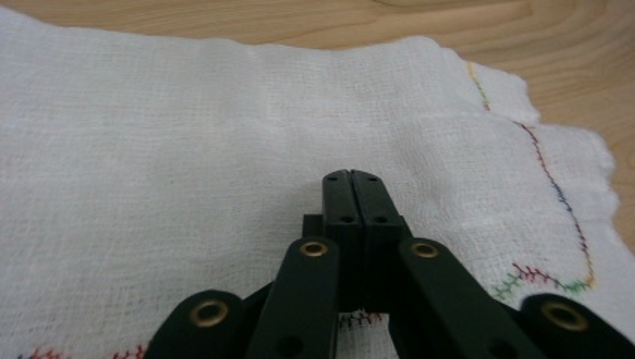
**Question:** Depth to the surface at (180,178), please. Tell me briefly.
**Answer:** From the lens, the surface at (180,178) is about 11.2cm away.

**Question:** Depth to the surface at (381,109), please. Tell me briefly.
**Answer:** From the lens, the surface at (381,109) is about 14.3cm away.

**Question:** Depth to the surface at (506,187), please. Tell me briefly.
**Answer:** From the lens, the surface at (506,187) is about 13.0cm away.

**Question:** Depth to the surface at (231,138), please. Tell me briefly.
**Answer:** From the lens, the surface at (231,138) is about 12.3cm away.

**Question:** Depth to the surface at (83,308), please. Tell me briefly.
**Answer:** From the lens, the surface at (83,308) is about 8.8cm away.

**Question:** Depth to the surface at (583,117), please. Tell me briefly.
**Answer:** From the lens, the surface at (583,117) is about 17.5cm away.

